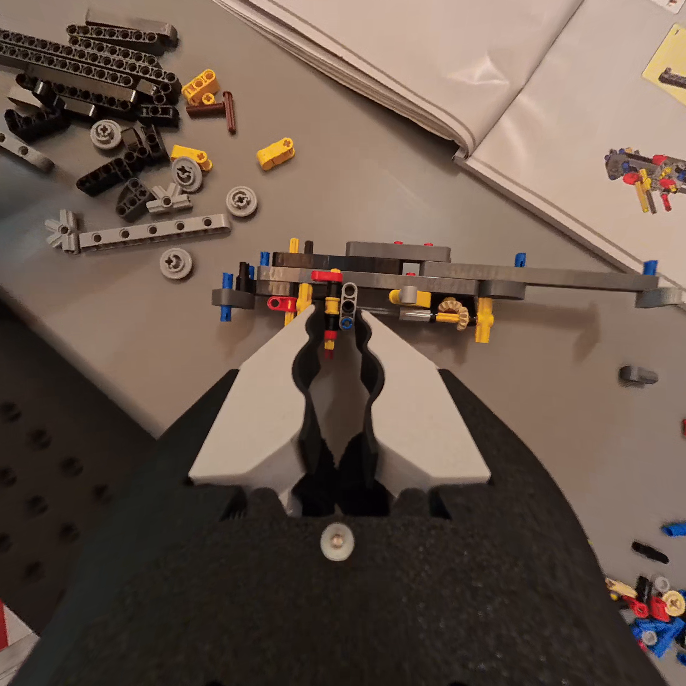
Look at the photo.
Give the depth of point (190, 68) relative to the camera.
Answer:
It's about 18.4 centimeters away.
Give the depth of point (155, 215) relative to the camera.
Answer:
It's about 17.7 centimeters away.
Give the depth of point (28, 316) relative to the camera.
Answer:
It's about 17.1 centimeters away.
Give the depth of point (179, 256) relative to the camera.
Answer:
It's about 16.9 centimeters away.
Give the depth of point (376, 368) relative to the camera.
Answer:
It's about 9.8 centimeters away.
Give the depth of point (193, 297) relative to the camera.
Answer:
It's about 17.4 centimeters away.
